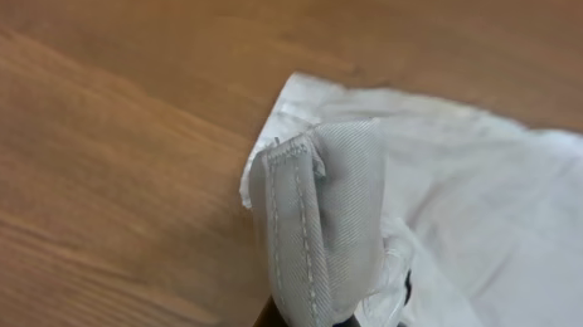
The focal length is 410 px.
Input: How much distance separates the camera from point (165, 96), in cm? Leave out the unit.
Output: 42.5
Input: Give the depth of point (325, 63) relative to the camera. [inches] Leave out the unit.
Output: 17.0
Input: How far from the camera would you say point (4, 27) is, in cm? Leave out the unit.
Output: 44.7
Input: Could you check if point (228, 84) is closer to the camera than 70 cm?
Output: Yes.
